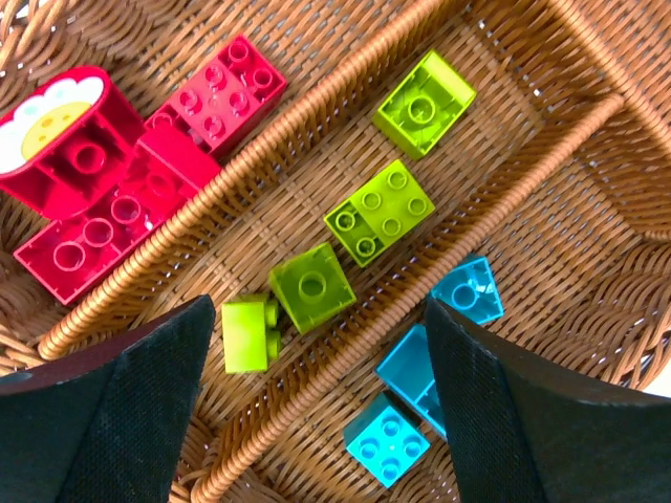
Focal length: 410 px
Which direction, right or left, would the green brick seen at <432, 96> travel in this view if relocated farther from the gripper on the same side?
right
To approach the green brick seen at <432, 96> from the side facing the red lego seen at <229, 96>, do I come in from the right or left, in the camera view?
left
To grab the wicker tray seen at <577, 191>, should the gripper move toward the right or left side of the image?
right
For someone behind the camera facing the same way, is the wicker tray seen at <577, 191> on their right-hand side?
yes
